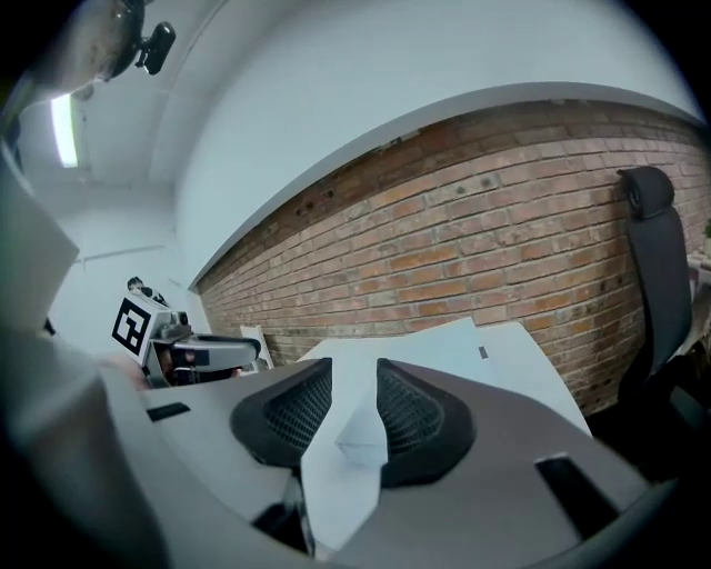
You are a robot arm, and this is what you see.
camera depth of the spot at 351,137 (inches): 16.1
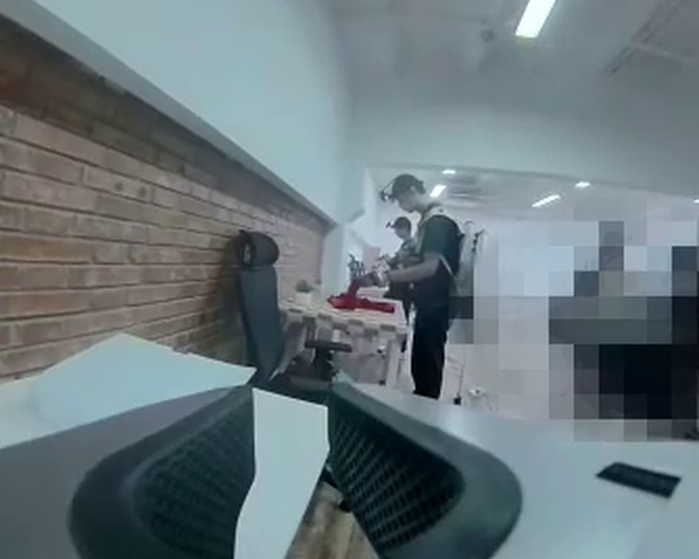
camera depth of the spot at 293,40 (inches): 49.4
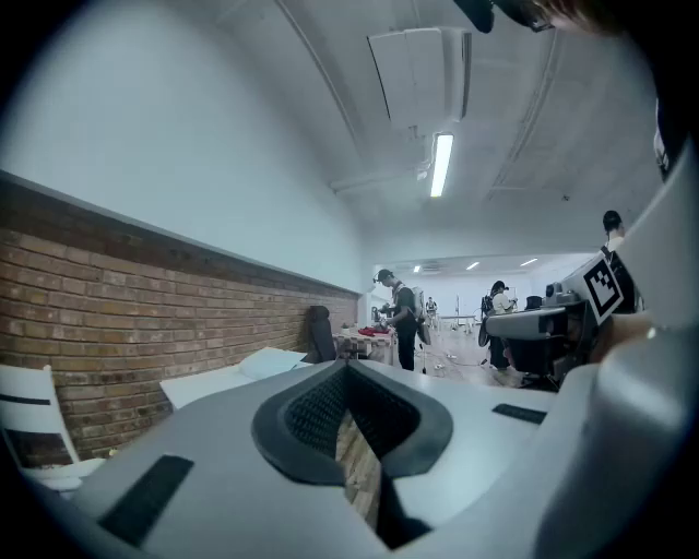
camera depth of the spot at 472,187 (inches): 94.9
